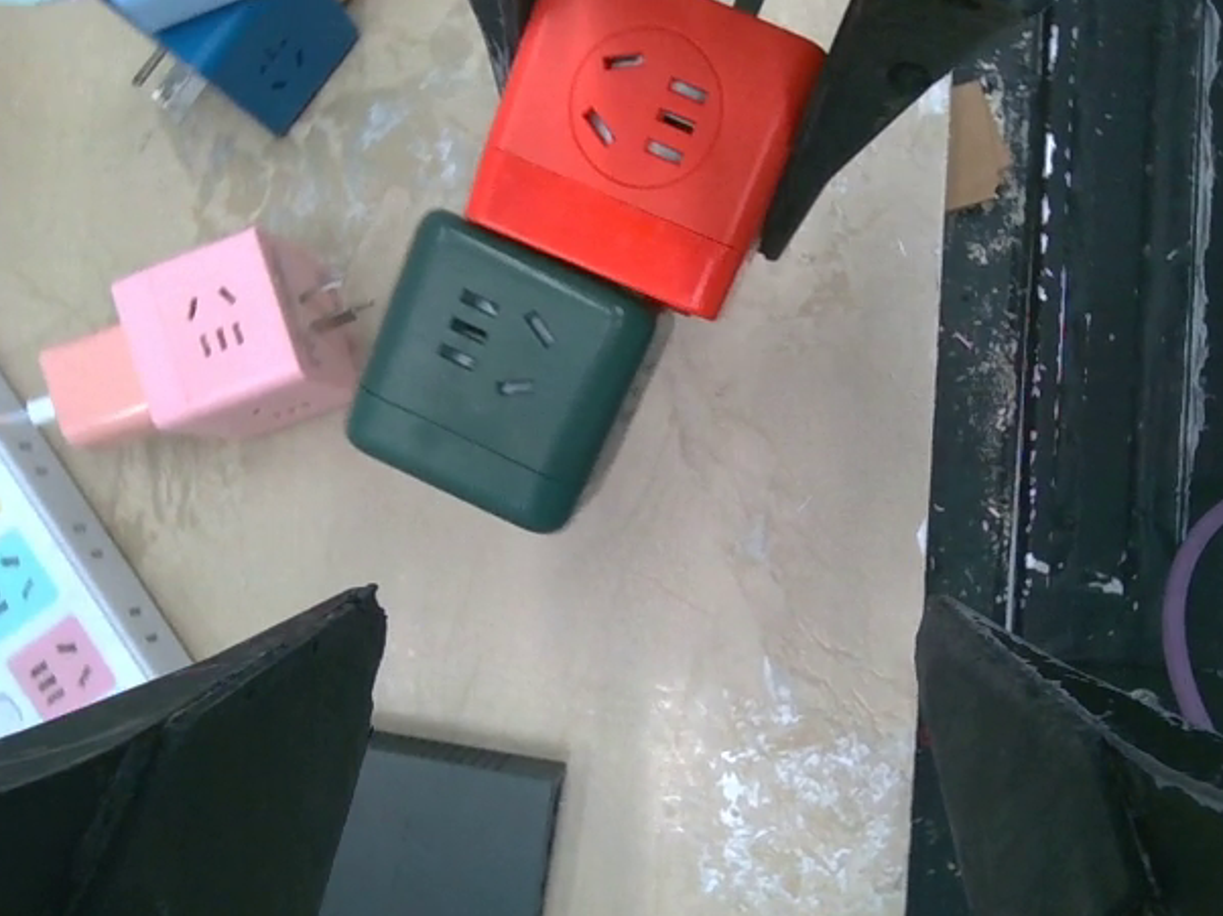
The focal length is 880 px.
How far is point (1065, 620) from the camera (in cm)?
35.2
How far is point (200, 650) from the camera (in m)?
0.368
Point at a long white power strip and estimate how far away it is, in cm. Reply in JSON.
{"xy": [11, 600], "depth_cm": 34.2}
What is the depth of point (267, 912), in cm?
10.6
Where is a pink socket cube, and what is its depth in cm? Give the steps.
Pixel: (238, 368)
Edge pixels: (134, 368), (340, 305)
Size in pixels = sqrt((340 - 134)^2 + (368 - 305)^2) = 215 px
Physical size: about 7.7 cm
Distance = focal length * physical size / size in pixels = 880 * 7.7 / 215 = 31.5 cm
